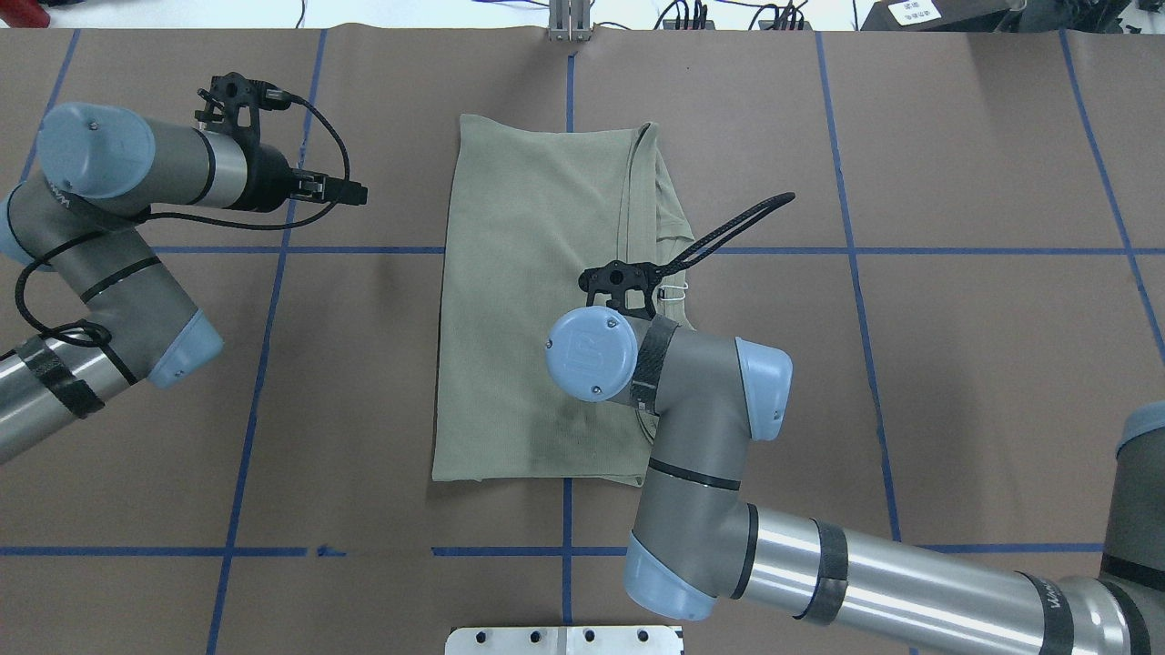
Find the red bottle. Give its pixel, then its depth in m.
(17, 14), 1.118 m
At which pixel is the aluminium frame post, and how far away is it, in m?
(569, 20), 0.991 m
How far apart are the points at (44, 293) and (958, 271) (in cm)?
125.6
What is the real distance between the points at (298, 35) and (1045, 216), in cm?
118.2
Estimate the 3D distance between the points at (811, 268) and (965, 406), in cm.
26.3
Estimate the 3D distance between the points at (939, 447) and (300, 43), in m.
1.11
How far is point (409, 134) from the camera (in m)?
0.97
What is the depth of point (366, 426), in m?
0.81
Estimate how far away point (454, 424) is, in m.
0.78
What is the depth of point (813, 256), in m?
0.90
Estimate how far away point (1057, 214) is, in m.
0.93
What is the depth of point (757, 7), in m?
1.18
